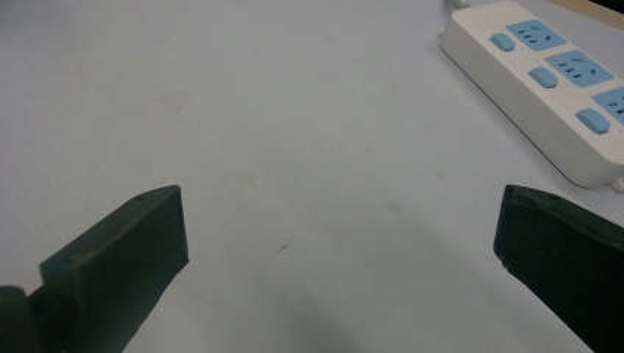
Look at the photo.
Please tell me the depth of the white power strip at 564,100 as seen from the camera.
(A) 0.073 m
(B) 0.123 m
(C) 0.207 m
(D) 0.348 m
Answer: C
